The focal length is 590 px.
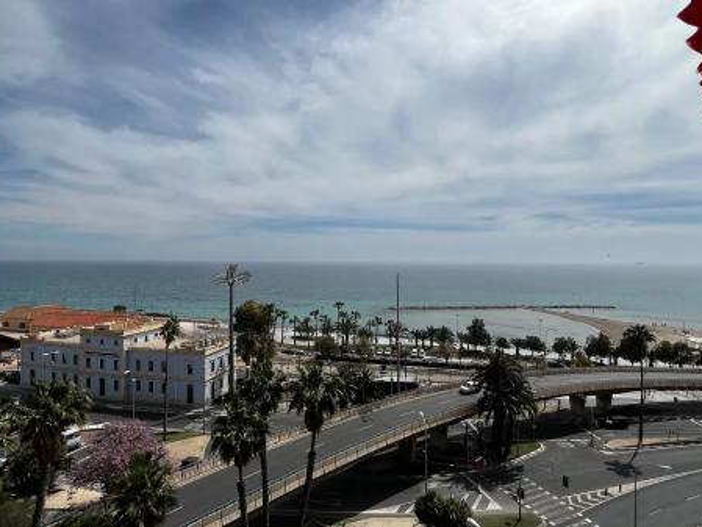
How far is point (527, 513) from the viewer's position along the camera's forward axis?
1682 inches

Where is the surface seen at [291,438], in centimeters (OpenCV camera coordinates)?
(-507, 1492, 5002)

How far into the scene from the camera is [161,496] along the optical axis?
87.0 feet

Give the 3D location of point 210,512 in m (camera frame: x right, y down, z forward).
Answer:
(-8.24, 14.55, 34.38)

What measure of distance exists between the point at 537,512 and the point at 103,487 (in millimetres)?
30776

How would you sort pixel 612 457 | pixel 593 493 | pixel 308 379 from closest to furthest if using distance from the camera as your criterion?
pixel 308 379 → pixel 593 493 → pixel 612 457

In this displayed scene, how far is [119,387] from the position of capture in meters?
72.0

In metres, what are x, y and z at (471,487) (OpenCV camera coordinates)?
(10.07, 18.71, 49.09)

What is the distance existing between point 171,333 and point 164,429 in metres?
11.9

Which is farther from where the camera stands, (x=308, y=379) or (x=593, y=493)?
(x=593, y=493)

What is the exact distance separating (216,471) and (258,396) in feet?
30.4

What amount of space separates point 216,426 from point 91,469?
1540 centimetres

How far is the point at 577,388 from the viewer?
66525 mm

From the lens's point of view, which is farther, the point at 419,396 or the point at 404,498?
the point at 419,396

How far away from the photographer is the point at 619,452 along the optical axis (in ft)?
188

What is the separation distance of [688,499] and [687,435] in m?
20.3

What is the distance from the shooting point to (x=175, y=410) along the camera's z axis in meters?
68.3

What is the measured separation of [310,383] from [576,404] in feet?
146

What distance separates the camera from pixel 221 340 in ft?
262

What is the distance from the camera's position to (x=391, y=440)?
48.2 meters

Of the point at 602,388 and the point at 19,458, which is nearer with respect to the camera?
the point at 19,458

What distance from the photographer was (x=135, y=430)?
44156mm

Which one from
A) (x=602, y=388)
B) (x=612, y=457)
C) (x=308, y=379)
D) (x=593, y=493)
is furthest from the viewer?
(x=602, y=388)
